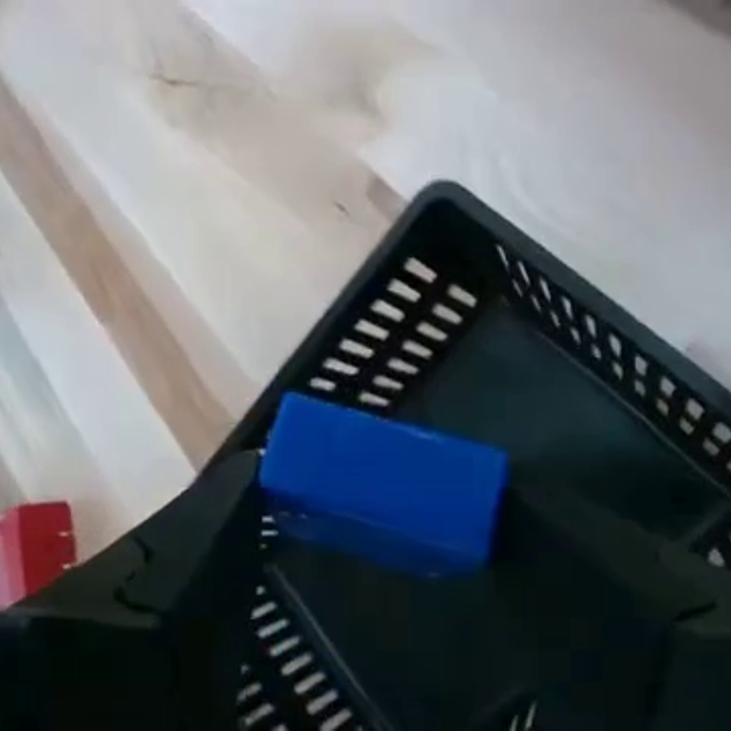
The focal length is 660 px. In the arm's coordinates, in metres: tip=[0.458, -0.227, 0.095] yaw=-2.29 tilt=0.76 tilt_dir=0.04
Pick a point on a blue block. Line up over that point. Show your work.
Blue block: pixel (384, 482)
Where the gripper would land: (376, 481)
Error right in the picture ≈ 0.010 m
Error up in the picture ≈ -0.001 m
Picture right, in the arm's axes = (cos(yaw), sin(yaw)) = (cos(-2.29), sin(-2.29)) = (-0.659, -0.752)
Picture up, in the arm's axes = (-sin(yaw), cos(yaw)) = (0.752, -0.659)
Move = error right · picture right + error up · picture up = 0.010 · (-0.659, -0.752) + (-0.001) · (0.752, -0.659) = (-0.007, -0.007) m
Goal = tip + move = (0.458, -0.227) + (-0.007, -0.007) = (0.451, -0.234) m
Length of the move = √((-0.007)² + (-0.007)²) = 0.010 m
Lined up to begin with (within 0.02 m)? 0.010 < 0.02, so yes
